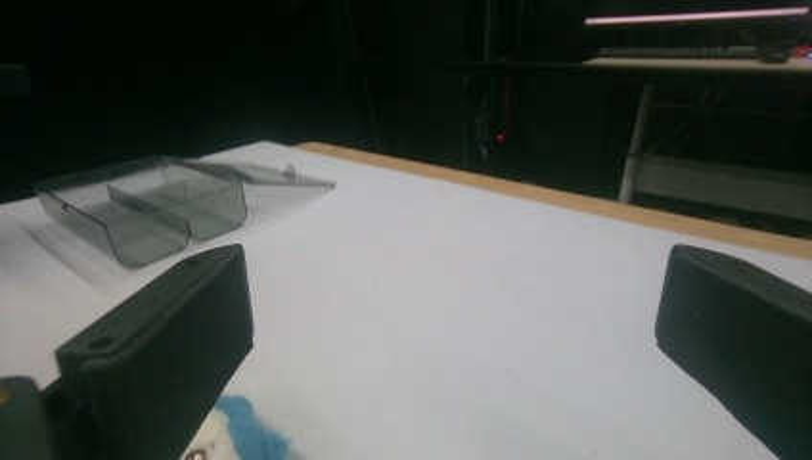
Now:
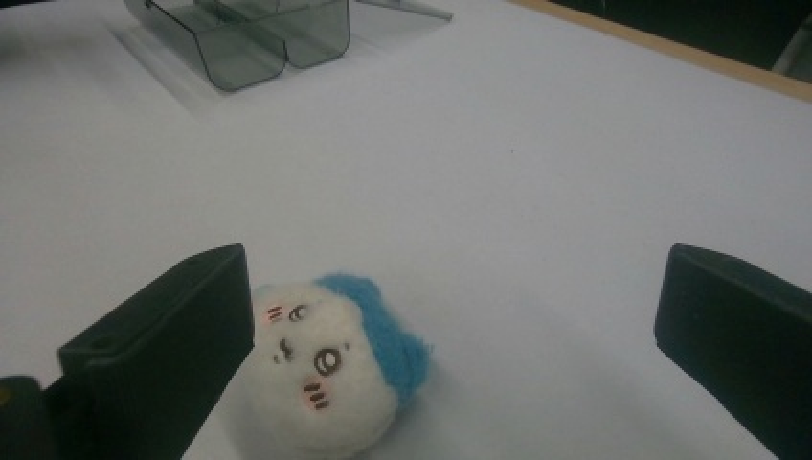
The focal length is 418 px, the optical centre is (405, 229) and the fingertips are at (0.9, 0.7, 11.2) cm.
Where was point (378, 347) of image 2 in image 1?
[238, 442]
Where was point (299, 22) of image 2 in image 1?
[204, 203]
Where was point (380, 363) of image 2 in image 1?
[239, 453]
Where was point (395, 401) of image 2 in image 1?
out of view
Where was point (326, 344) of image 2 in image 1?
[196, 446]
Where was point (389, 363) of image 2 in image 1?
[248, 452]
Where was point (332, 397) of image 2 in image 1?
out of view
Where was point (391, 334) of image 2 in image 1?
[252, 432]
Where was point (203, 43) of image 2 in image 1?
[114, 232]
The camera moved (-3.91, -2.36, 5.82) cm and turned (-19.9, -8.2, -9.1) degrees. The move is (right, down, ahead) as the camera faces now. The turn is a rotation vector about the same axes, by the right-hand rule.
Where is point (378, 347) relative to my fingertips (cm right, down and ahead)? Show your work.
In image 1: (238, 442)
Lens distortion: small
Without the rotation = (238, 442) rotated by (19.9, 8.2, 9.1) degrees = (300, 256)
Shift in y = 256 - 347 = -91 px
Pixels from centre = 256 - 229 = 27 px
Depth = (focal length × move down - pixels from centre × move ahead) / shift = (418 × (-2.36) - 27 × 5.82) / (-91) = (-986.48 - 157.14) / (-91) = -1143.62 / (-91) = 12.6 cm
Right of the camera = (x - centre x) × depth / focal length = (378 - 405) × 12.6 / 418 = -0.8 cm
Down from the camera = (y - centre y) × depth / focal length = (347 - 229) × 12.6 / 418 = 3.6 cm
From the fingertips = (right, down, depth) - fingertips = (-0.8, 3.6, 12.6) - (0.9, 0.7, 11.2) = (-1.7, 2.9, 1.4) cm
Would closing now pinch that exact spot? no
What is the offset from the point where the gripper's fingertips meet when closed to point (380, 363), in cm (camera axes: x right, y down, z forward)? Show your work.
In image 1: (239, 453)
Lens distortion: small
Without the rotation = (239, 453) rotated by (19.9, 8.2, 9.1) degrees = (300, 265)
Shift in y = 265 - 363 = -98 px
Pixels from centre = 265 - 229 = 36 px
Depth = (focal length × move down - pixels from centre × move ahead) / shift = (418 × (-2.36) - 36 × 5.82) / (-98) = (-986.48 - 209.52) / (-98) = -1196 / (-98) = 12.2 cm
Right of the camera = (x - centre x) × depth / focal length = (380 - 405) × 12.2 / 418 = -0.7 cm
Down from the camera = (y - centre y) × depth / focal length = (363 - 229) × 12.2 / 418 = 3.9 cm
From the fingertips = (right, down, depth) - fingertips = (-0.7, 3.9, 12.2) - (0.9, 0.7, 11.2) = (-1.6, 3.2, 1.0) cm
Would closing now pinch that exact spot? no
